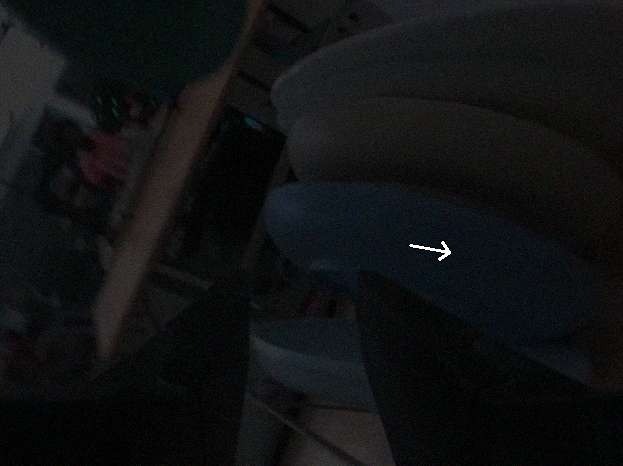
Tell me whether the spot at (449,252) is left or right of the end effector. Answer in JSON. {"answer": "right"}
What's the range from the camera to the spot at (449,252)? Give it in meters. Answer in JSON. {"answer_m": 0.213}
